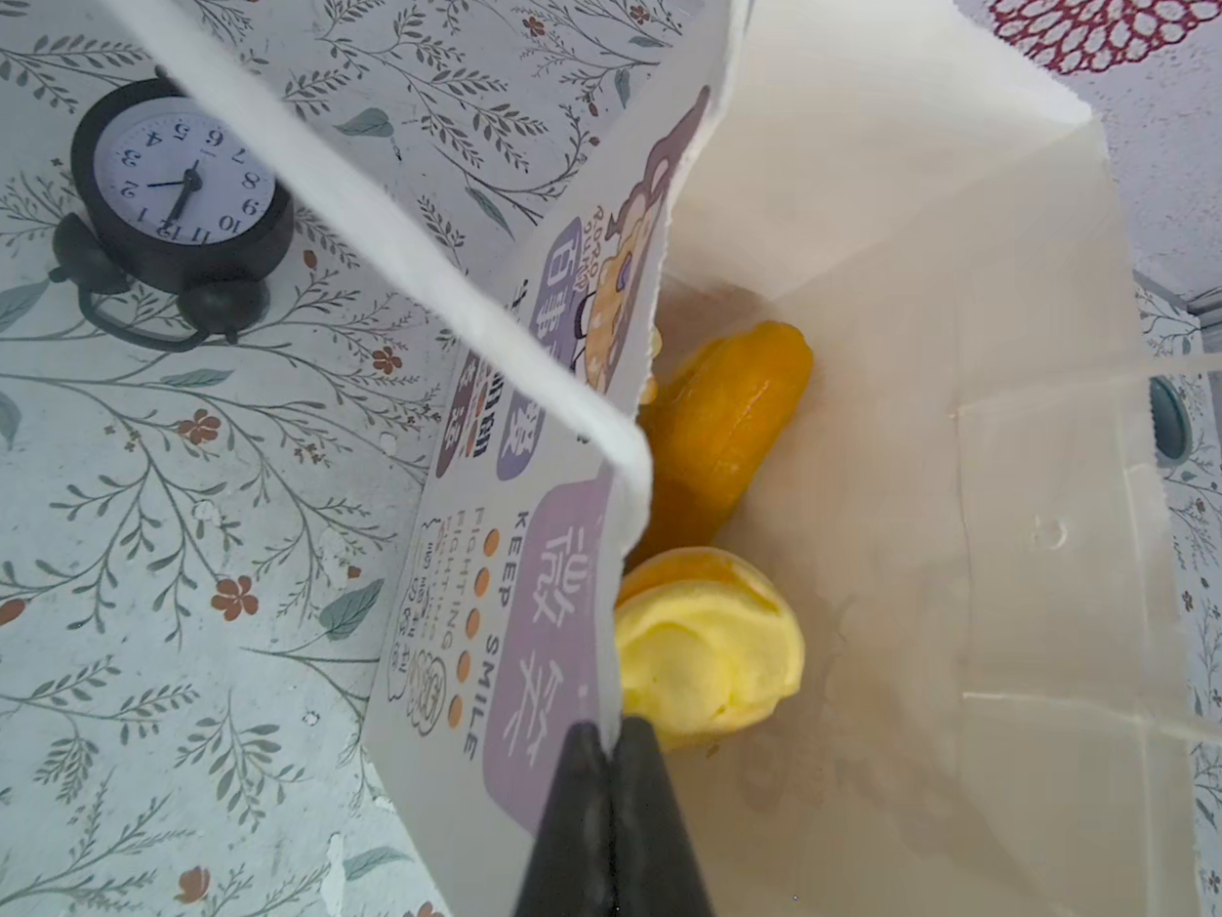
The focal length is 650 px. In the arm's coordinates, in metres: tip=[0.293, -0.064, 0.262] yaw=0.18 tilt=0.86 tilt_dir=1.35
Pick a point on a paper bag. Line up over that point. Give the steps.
Paper bag: pixel (921, 831)
Spot straight below the gripper: (496, 705)
Gap right in the image ~ 0.105 m
Gap up in the image ~ -0.031 m
Image right, in the arm's axes = (cos(yaw), sin(yaw)) = (cos(0.18), sin(0.18)) = (0.984, 0.179)
Image up, in the arm's axes = (-sin(yaw), cos(yaw)) = (-0.179, 0.984)
Move = gap right * image right + gap up * image up = 0.105 * (0.984, 0.179) + (-0.031) * (-0.179, 0.984) = (0.109, -0.012) m
New position = tip + move = (0.293, -0.064) + (0.109, -0.012) = (0.402, -0.076) m
Length of the move = sqrt(0.109**2 + (-0.012)**2) = 0.110 m
Lined up already (within 0.02 m)? 0.110 >= 0.02, so no
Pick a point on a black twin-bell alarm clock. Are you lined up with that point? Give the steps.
Black twin-bell alarm clock: pixel (186, 204)
Spot straight below the gripper: (496, 705)
Gap right in the image ~ -0.111 m
Gap up in the image ~ 0.187 m
Image right, in the arm's axes = (cos(yaw), sin(yaw)) = (cos(0.18), sin(0.18)) = (0.984, 0.179)
Image up, in the arm's axes = (-sin(yaw), cos(yaw)) = (-0.179, 0.984)
Move = gap right * image right + gap up * image up = -0.111 * (0.984, 0.179) + 0.187 * (-0.179, 0.984) = (-0.143, 0.164) m
New position = tip + move = (0.293, -0.064) + (-0.143, 0.164) = (0.150, 0.100) m
Length of the move = sqrt((-0.143)**2 + 0.164**2) = 0.218 m
Lined up (within 0.02 m)? 0.218 >= 0.02, so no
